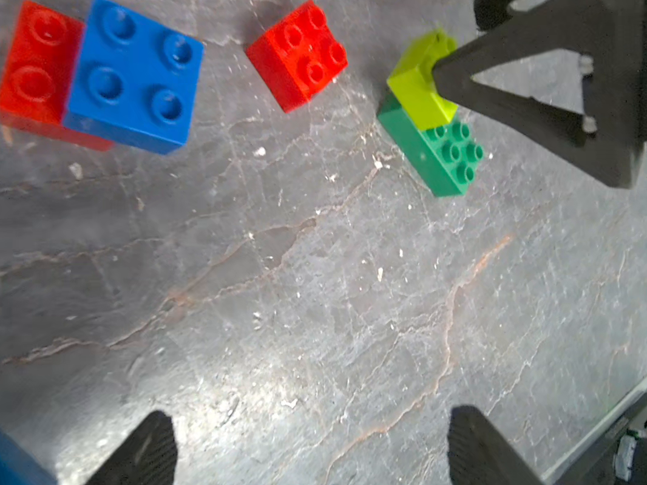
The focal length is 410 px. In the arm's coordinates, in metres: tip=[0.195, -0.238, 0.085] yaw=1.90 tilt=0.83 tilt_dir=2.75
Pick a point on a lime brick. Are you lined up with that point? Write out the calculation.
Lime brick: at (431, 111)
Where the gripper would land if it went straight down: (194, 366)
Error right in the picture ≈ 0.106 m
Error up in the picture ≈ 0.105 m
Picture right, in the arm's axes = (cos(yaw), sin(yaw)) = (cos(1.90), sin(1.90)) = (-0.323, 0.946)
Picture up, in the arm's axes = (-sin(yaw), cos(yaw)) = (-0.946, -0.323)
Move = error right × picture right + error up × picture up = 0.106 × (-0.323, 0.946) + 0.105 × (-0.946, -0.323) = (-0.134, 0.066) m
Goal = tip + move = (0.195, -0.238) + (-0.134, 0.066) = (0.061, -0.172) m
Length of the move = √((-0.134)² + 0.066²) = 0.149 m
Lined up (within 0.02 m)? 0.149 ≥ 0.02, so no
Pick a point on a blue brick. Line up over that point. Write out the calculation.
Blue brick: at (136, 73)
Where the gripper would land if it went straight down: (194, 366)
Error right in the picture ≈ -0.034 m
Error up in the picture ≈ 0.087 m
Picture right, in the arm's axes = (cos(yaw), sin(yaw)) = (cos(1.90), sin(1.90)) = (-0.323, 0.946)
Picture up, in the arm's axes = (-sin(yaw), cos(yaw)) = (-0.946, -0.323)
Move = error right × picture right + error up × picture up = -0.034 × (-0.323, 0.946) + 0.087 × (-0.946, -0.323) = (-0.071, -0.060) m
Goal = tip + move = (0.195, -0.238) + (-0.071, -0.060) = (0.124, -0.298) m
Length of the move = √((-0.071)² + (-0.060)²) = 0.093 m
Lined up before moving (within 0.02 m)? 0.093 ≥ 0.02, so no
